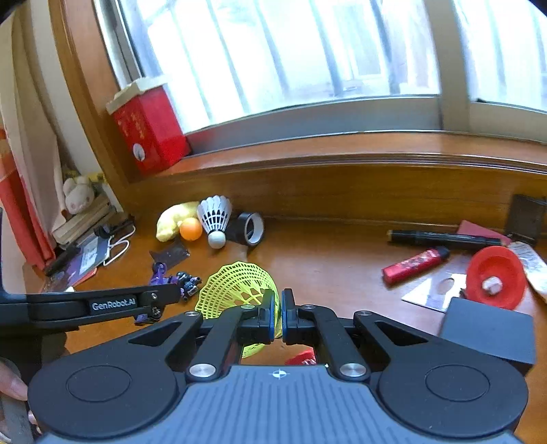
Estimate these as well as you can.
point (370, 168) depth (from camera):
0.290 meters.
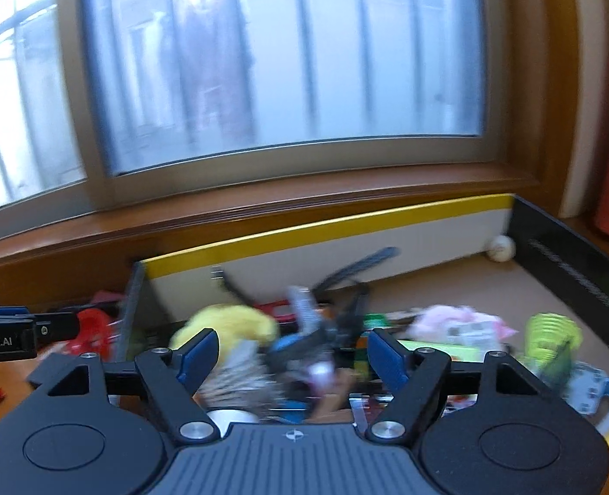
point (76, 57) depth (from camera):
0.326 meters.
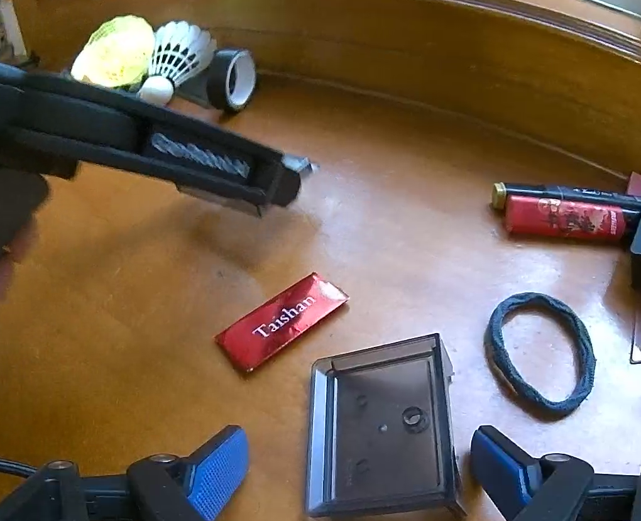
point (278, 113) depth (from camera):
0.337 meters.
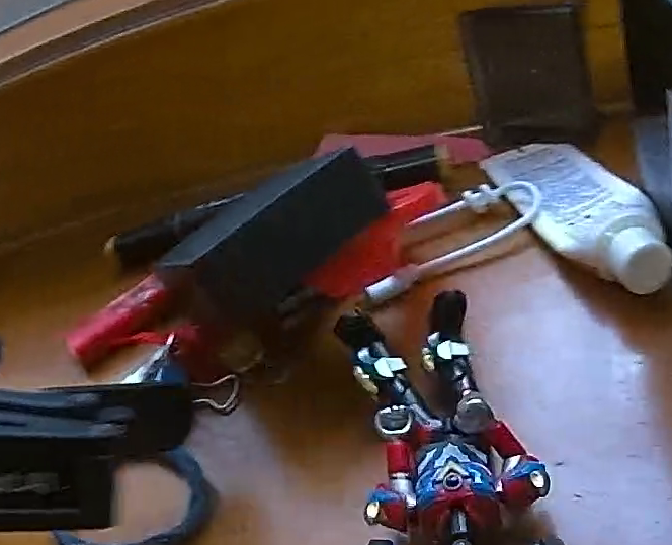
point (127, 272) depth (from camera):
0.328 meters.
